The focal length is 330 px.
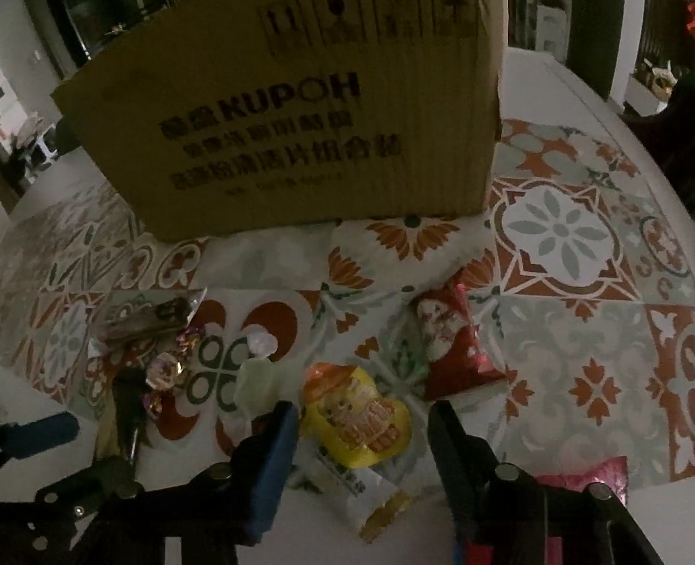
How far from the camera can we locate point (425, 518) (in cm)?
10.1

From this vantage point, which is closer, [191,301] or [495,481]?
[495,481]

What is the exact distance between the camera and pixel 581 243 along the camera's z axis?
15.9 centimetres

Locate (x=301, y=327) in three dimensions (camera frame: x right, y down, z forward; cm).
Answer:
(-2.3, 2.2, 16.2)

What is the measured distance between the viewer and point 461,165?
151 mm

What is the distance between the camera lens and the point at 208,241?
0.217 meters

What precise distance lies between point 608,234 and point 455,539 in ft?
0.627

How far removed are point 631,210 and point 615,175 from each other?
0.138 feet

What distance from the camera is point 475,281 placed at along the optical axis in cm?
15.8

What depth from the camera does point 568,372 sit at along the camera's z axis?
0.121 m

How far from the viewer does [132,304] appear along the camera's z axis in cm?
20.2

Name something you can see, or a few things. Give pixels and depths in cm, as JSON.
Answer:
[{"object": "yellow snack bag", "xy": [358, 416], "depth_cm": 11.5}]

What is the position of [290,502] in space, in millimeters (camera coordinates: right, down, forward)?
(-25, 90, 114)

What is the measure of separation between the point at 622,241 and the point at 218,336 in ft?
0.813

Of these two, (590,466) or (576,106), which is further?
(576,106)

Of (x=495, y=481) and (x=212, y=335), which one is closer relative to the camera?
(x=495, y=481)

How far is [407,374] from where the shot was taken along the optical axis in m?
0.138

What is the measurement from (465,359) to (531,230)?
10.1 cm
